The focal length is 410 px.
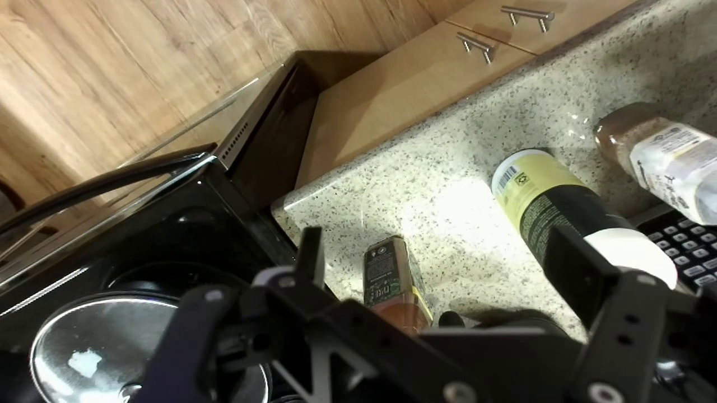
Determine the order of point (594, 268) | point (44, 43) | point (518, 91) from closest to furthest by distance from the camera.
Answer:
1. point (594, 268)
2. point (518, 91)
3. point (44, 43)

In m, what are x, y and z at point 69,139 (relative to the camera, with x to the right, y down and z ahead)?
(-0.952, -0.205, 1.343)

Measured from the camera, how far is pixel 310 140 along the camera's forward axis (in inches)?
32.81

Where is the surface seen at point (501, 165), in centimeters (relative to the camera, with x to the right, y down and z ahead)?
(17.0, -4.5, 49.9)

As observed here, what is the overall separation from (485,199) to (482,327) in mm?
217

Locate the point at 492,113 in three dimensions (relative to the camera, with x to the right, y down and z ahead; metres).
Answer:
(0.151, -0.103, 0.476)

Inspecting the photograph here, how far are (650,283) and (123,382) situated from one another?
509mm

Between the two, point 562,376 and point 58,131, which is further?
point 58,131

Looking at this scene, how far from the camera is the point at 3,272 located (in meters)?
0.531

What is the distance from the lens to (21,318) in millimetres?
510

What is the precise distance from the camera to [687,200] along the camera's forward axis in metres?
0.357

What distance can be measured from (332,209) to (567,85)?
1.019 ft

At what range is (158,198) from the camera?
452 mm

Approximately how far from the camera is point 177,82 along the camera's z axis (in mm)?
1272

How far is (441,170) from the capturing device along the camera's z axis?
0.506 meters

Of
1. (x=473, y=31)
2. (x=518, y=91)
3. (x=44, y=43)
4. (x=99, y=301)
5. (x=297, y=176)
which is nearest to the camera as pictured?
(x=99, y=301)

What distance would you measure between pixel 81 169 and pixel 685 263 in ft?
5.281

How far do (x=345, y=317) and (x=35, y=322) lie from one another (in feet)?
1.963

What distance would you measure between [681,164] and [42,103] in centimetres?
160.5

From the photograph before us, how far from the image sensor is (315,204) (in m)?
0.522

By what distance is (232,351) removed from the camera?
0.110m

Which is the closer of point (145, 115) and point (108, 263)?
point (108, 263)

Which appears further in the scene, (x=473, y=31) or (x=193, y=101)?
(x=193, y=101)
